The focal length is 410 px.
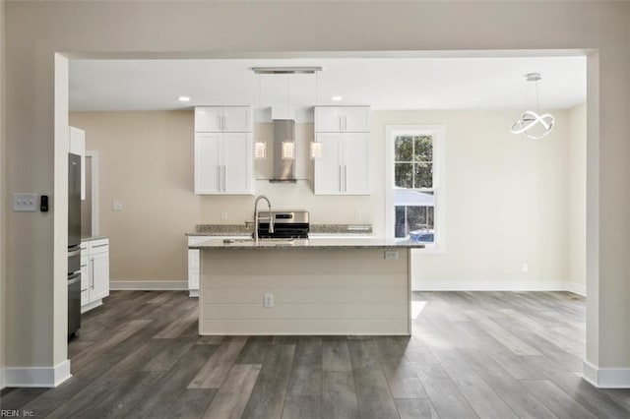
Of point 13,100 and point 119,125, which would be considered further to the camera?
point 119,125

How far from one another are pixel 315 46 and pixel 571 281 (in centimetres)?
544

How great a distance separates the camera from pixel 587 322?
3016 millimetres

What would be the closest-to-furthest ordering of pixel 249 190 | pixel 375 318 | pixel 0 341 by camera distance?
pixel 0 341
pixel 375 318
pixel 249 190

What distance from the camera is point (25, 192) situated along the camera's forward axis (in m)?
2.87

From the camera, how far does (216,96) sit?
216 inches

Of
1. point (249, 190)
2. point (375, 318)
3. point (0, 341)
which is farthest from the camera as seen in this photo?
point (249, 190)

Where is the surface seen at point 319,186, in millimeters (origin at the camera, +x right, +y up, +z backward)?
(65, 341, -6105)

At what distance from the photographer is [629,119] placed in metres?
2.86

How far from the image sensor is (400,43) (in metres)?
2.92

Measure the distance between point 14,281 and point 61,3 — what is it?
198cm

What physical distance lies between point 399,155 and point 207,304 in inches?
150

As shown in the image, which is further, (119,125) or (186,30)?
(119,125)

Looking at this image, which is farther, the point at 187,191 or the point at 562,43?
the point at 187,191

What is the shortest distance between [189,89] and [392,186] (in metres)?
3.22

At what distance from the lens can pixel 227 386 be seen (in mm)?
2805

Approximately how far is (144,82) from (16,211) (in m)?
2.42

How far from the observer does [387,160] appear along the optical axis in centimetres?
633

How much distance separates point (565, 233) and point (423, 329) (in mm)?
3483

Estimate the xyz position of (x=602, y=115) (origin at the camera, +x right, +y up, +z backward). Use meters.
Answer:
(2.00, 0.65, -2.87)

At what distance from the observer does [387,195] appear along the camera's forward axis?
6.35 metres

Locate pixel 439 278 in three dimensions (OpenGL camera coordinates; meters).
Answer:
(1.89, -1.06, -6.29)

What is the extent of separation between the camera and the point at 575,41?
2877 millimetres
